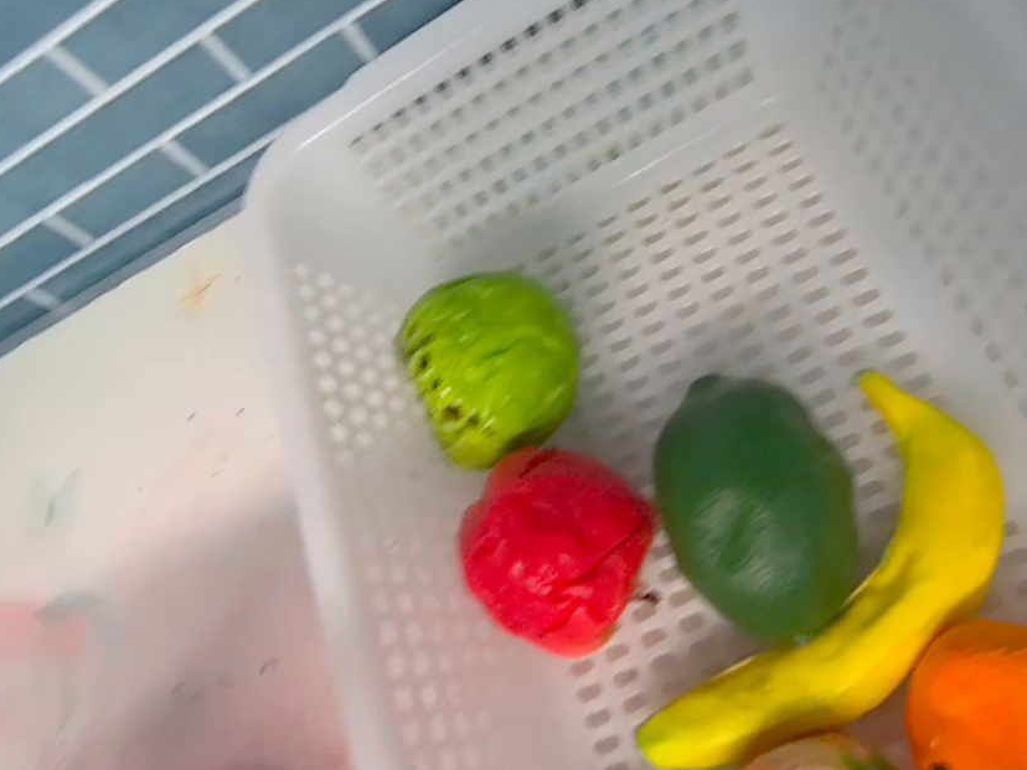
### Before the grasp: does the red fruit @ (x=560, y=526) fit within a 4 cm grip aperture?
no

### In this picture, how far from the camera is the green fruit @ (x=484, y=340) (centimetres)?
The camera is 32.6 cm from the green fruit @ (x=484, y=340).

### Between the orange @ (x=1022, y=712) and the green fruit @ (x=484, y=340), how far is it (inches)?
roughly 7.9 in

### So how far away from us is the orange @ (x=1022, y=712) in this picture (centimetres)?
Maybe 23.8 cm.

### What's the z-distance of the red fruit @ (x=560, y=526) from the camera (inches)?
It's 11.7 in away.

